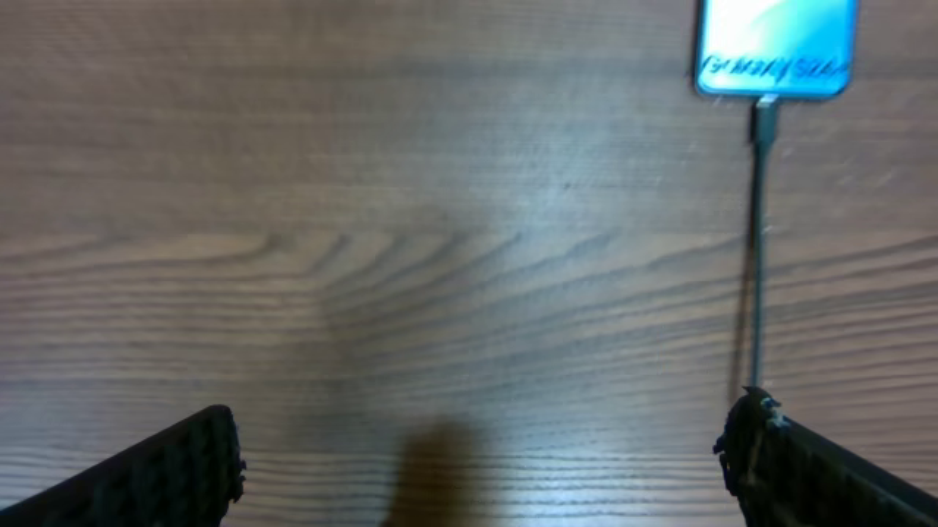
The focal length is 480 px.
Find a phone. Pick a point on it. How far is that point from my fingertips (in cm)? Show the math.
Where the fingertips would meet: at (465, 433), depth ~ 9.5 cm
Phone: at (773, 43), depth ~ 23.7 cm
Ahead = object depth - fingertip depth = 23.7 - 9.5 = 14.2 cm
Right of the fingertips ~ 15.3 cm
Down from the fingertips ~ -14.5 cm
Straight-line distance = sqrt(ahead**2 + right**2 + down**2) = sqrt(14.2**2 + 15.3**2 + (-14.5)**2) = 25.4 cm
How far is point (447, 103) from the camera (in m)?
0.250
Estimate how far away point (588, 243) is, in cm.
25.2
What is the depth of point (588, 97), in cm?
24.8
